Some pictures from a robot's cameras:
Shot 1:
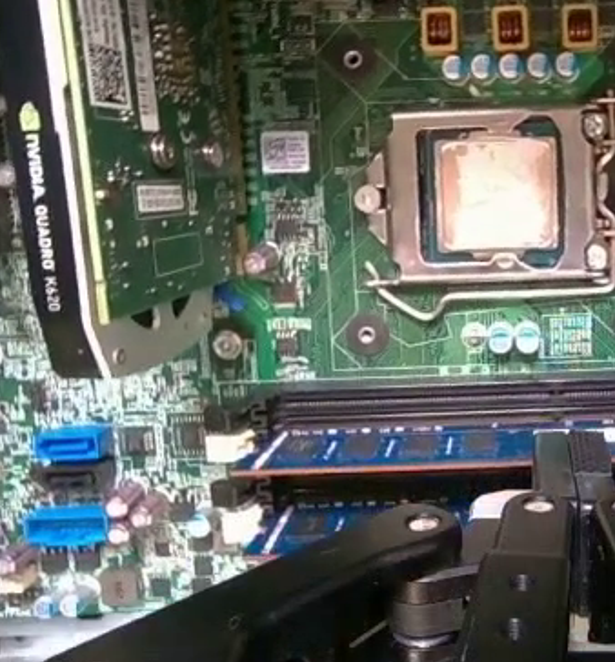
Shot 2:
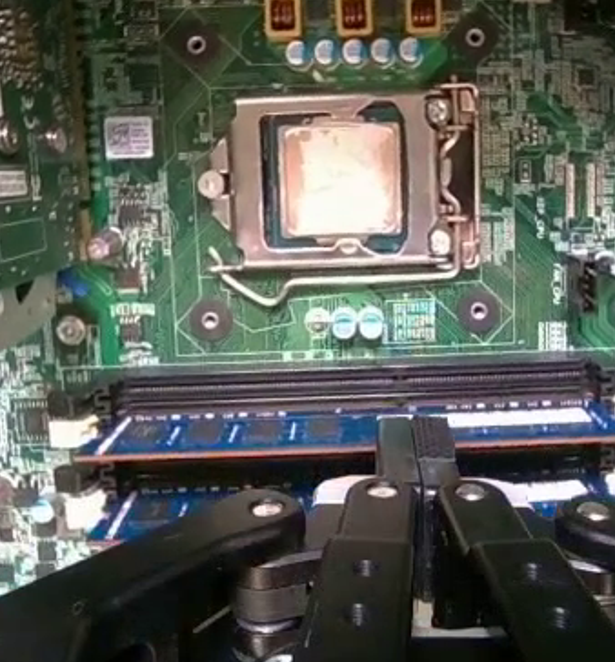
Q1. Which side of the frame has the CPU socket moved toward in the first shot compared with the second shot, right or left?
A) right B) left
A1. A) right

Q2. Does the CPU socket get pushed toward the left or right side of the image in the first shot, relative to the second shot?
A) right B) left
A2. A) right

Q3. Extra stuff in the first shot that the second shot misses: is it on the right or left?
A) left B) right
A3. A) left

